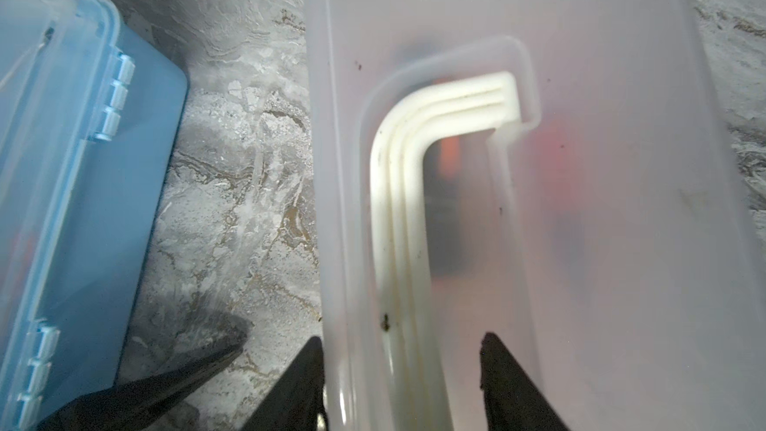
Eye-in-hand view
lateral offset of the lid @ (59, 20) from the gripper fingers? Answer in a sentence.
The TCP must translate sideways to align with the lid @ (59, 20), by 199 millimetres left.
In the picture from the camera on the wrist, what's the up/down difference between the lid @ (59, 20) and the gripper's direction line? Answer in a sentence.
In the end effector frame, the vertical misalignment between the approach axis and the lid @ (59, 20) is 94 millimetres up.
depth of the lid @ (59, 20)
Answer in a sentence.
The depth at the lid @ (59, 20) is 166 millimetres.
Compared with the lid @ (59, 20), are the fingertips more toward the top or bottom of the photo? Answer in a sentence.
The fingertips are closer to the bottom edge than the lid @ (59, 20).
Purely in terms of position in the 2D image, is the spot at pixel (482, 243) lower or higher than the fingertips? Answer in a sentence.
The spot at pixel (482, 243) is higher in the 2D image.
